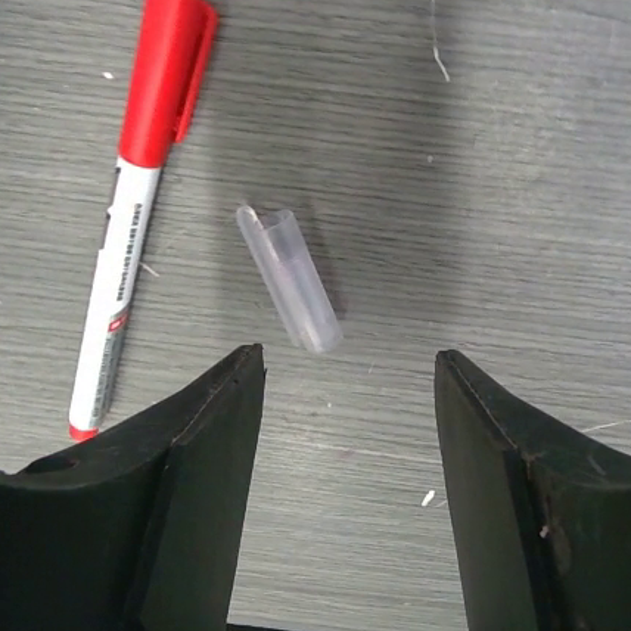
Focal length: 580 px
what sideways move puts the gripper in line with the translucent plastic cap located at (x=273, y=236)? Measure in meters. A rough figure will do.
0.02 meters to the left, roughly.
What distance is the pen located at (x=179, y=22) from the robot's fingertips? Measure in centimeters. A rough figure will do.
Around 9 centimeters to the pen located at (x=179, y=22).
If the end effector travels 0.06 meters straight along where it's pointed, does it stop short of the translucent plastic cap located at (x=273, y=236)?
No.
